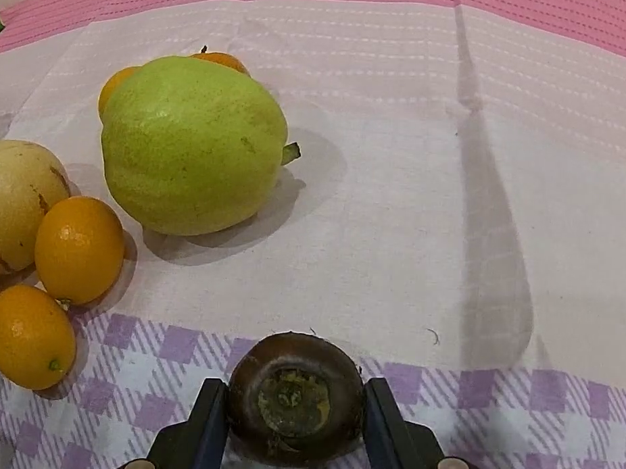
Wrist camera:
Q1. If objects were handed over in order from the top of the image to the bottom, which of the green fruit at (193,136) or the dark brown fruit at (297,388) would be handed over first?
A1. The green fruit

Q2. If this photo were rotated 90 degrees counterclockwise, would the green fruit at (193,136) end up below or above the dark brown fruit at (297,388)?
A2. Below

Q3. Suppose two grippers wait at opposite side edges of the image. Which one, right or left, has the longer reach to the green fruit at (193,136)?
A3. Right

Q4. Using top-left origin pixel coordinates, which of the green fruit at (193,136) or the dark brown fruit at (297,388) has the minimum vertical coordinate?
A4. The green fruit

